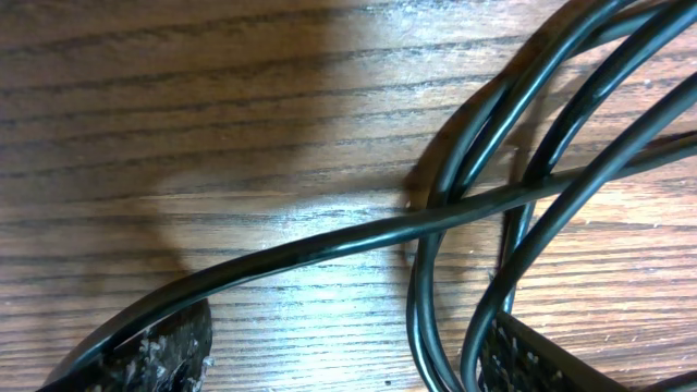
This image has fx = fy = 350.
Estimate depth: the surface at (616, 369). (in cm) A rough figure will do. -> 14 centimeters.
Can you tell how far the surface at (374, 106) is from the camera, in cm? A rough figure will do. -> 7 centimeters.
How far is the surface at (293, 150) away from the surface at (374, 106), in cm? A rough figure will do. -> 2 centimeters.
